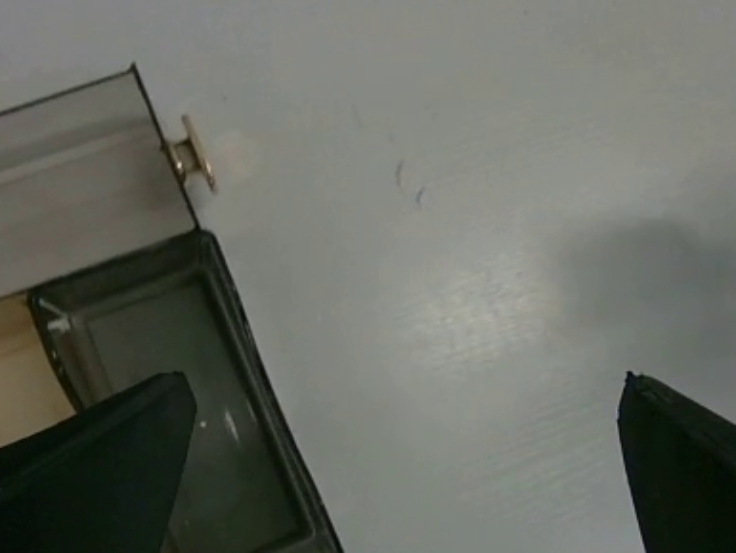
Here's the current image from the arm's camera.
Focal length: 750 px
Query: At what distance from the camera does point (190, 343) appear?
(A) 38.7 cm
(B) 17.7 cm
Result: A
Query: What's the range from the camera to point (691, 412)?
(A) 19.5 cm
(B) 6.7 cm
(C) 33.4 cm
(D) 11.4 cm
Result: D
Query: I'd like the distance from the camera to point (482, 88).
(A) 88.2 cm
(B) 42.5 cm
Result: B
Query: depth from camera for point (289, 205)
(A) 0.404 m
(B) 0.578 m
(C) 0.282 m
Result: A
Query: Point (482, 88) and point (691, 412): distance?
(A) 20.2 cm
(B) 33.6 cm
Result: B
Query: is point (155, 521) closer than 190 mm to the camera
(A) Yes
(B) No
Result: A
